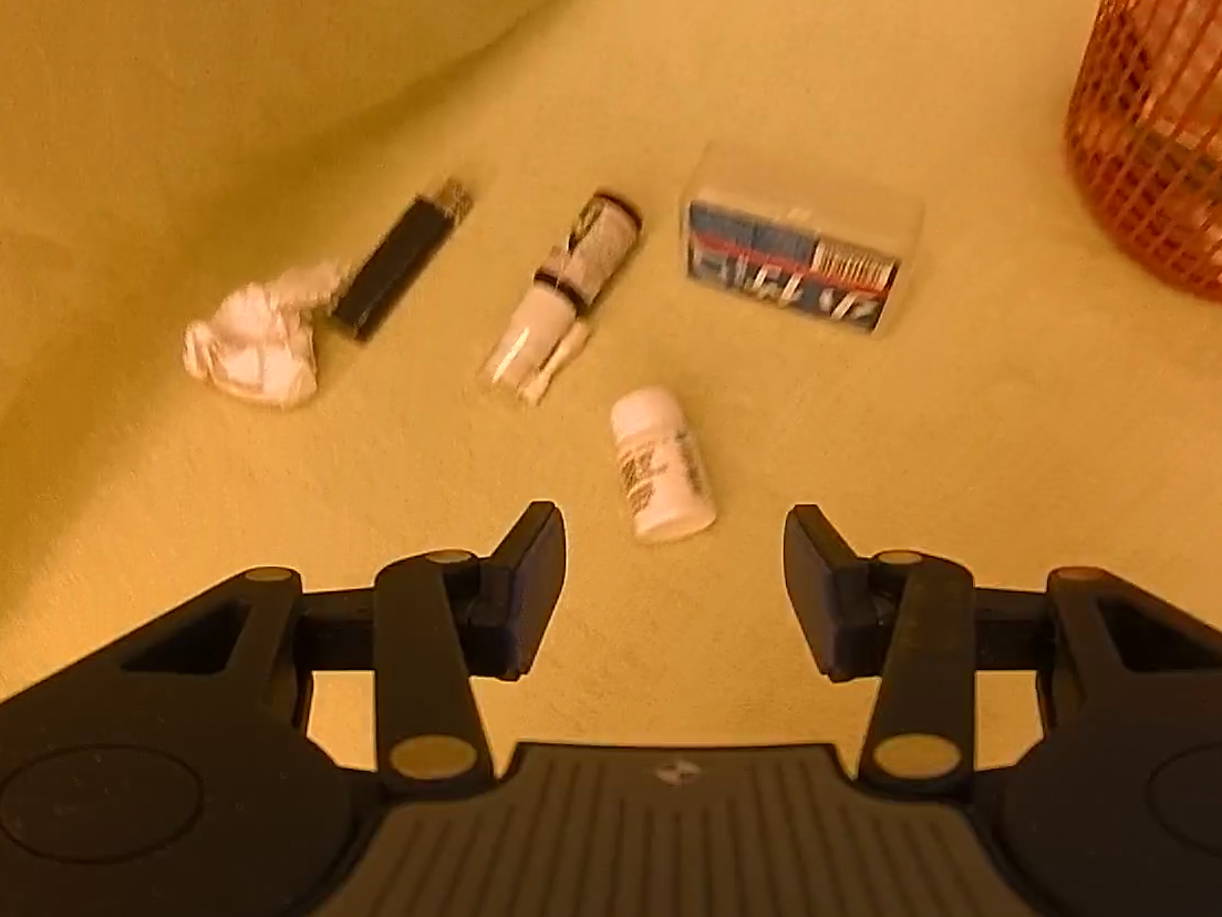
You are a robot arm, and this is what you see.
The photo shows the crumpled paper at (261,343), relative to the white pill bottle at (662,465), on the left.
The side of the image the blue label at (798,260) must move toward to reach the black lighter at (400,266) is the left.
Moving the small tube at (571,271) over to the blue label at (798,260) requires a horizontal shift in the frame to the right.
